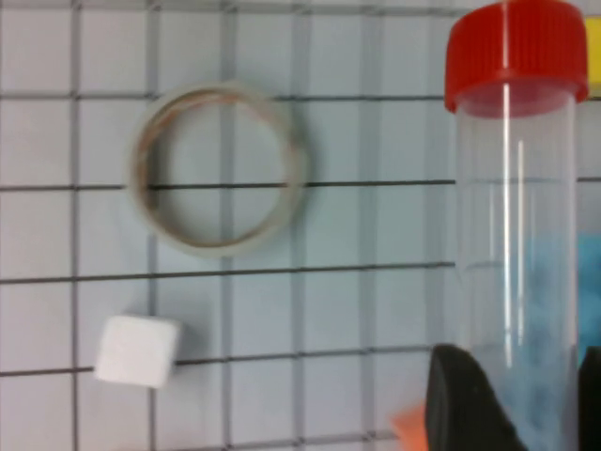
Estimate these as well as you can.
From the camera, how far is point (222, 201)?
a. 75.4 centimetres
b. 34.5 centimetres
b. 34.5 centimetres
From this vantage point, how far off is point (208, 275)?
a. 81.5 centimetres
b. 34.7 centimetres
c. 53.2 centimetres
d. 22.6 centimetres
b. 34.7 centimetres
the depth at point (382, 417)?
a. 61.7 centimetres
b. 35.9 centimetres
b. 35.9 centimetres
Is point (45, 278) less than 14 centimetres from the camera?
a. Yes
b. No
b. No
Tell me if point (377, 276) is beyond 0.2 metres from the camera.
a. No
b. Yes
b. Yes
